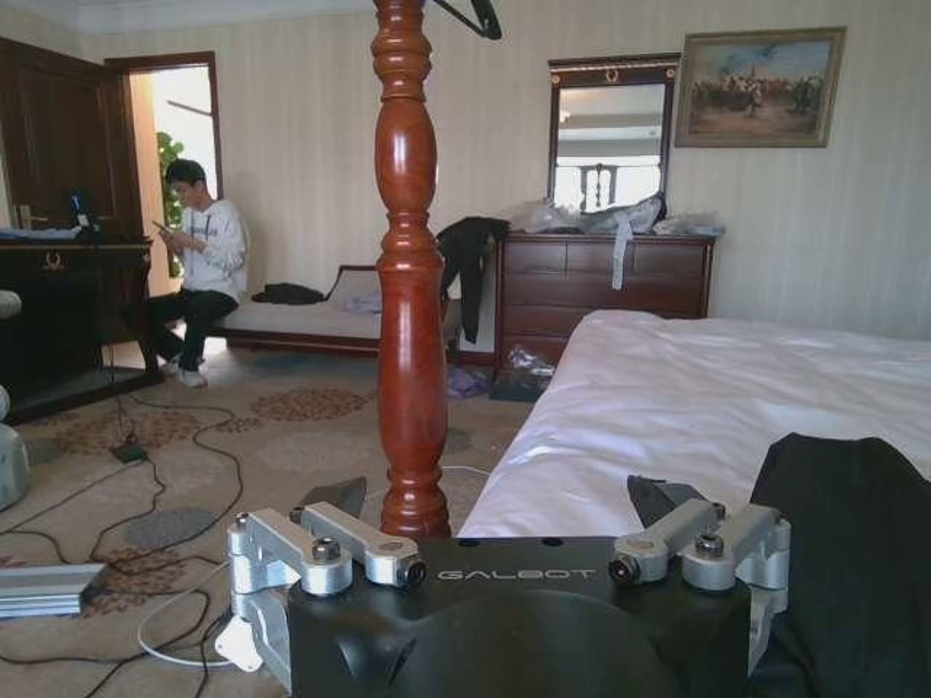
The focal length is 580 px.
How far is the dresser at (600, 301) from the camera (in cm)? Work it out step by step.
Real span ≈ 113.5 cm
Edges: (498, 301), (707, 301)
Span in the image = 707 - 498 = 209 px
Depth = focal length · real span / span in the image = 580 · 113.5 / 209 = 315.0 cm
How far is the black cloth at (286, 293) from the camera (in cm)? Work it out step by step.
Real span ≈ 42.6 cm
Edges: (263, 291), (325, 297)
Span in the image = √((325 - 263)² + (297 - 291)²) = 62 px
Depth = focal length · real span / span in the image = 580 · 42.6 / 62 = 398.5 cm
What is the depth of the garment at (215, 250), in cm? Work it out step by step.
Real span ≈ 51.2 cm
Edges: (215, 201), (215, 290)
Span in the image = 290 - 201 = 89 px
Depth = focal length · real span / span in the image = 580 · 51.2 / 89 = 333.7 cm
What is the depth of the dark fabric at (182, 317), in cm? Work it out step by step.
Real span ≈ 37.5 cm
Edges: (151, 298), (206, 333)
Span in the image = √((206 - 151)² + (333 - 298)²) = 65 px
Depth = focal length · real span / span in the image = 580 · 37.5 / 65 = 334.6 cm
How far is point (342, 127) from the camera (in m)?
3.824
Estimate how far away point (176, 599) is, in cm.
135.3
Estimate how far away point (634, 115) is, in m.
3.338
